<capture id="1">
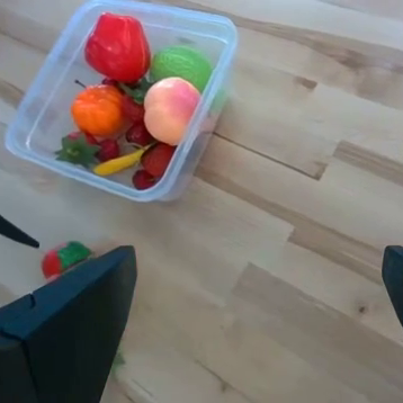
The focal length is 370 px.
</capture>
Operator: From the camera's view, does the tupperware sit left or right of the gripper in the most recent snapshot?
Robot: left
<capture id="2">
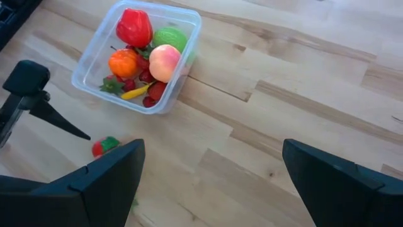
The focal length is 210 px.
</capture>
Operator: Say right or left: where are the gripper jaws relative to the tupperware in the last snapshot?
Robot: right
